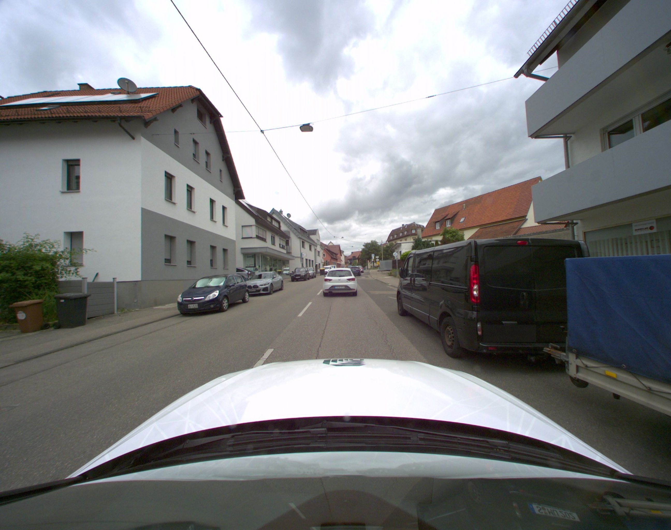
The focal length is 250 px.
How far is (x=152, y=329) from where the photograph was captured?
7418 mm

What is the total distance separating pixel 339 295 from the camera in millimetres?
12714

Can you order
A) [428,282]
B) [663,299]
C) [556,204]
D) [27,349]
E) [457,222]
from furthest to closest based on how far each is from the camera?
[457,222]
[556,204]
[27,349]
[428,282]
[663,299]

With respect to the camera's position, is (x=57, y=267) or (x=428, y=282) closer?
(x=428, y=282)

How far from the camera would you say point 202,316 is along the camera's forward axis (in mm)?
8992

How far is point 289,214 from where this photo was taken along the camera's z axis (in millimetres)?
53901

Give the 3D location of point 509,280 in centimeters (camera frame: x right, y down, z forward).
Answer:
(242, 24, 360)

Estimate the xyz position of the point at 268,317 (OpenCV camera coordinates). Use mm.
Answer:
(-2231, 1655, 7849)

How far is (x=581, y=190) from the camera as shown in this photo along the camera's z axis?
6258 millimetres

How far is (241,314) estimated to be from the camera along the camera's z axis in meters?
8.84

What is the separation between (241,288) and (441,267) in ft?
31.9

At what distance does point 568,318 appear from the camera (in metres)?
2.47

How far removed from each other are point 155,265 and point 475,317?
13531 millimetres

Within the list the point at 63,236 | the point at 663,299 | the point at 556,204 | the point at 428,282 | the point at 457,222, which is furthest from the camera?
the point at 457,222

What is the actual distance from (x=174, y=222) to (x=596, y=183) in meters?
16.6

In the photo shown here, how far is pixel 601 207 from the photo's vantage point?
6352mm

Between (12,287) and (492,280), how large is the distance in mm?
13251

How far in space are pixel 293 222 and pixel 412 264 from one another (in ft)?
152

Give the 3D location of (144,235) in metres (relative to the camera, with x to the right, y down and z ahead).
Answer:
(-8.81, -1.24, 11.28)

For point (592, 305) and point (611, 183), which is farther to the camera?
point (611, 183)

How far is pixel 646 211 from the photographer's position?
6.10 m

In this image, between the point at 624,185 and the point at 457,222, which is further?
the point at 457,222

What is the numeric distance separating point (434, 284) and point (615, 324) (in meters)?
2.73
